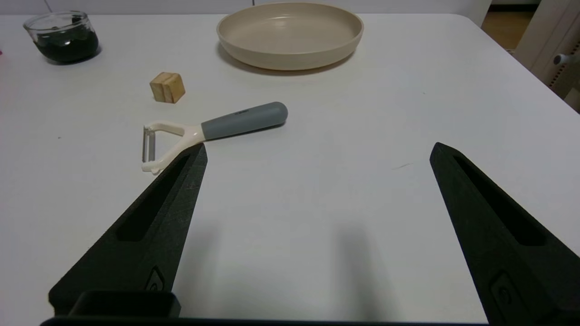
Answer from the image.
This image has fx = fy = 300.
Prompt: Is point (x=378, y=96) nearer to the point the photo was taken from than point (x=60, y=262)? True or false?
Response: False

